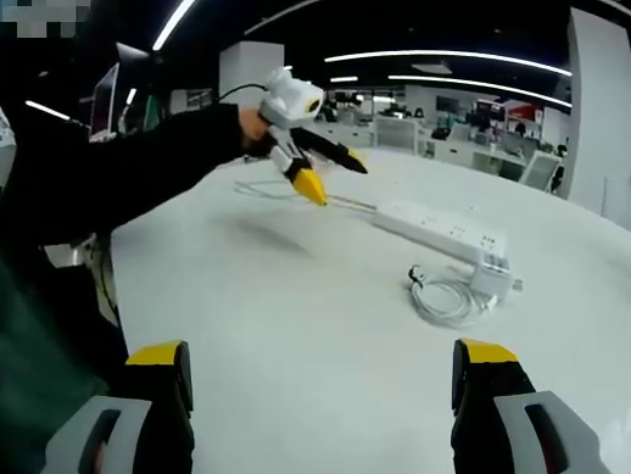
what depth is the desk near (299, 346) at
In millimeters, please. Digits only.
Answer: 192
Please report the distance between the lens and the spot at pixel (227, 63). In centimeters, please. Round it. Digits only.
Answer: 405
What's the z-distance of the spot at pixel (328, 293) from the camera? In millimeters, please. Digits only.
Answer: 252
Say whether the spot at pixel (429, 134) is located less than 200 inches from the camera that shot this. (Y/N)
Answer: Y.
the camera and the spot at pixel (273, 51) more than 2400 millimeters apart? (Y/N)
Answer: Y.
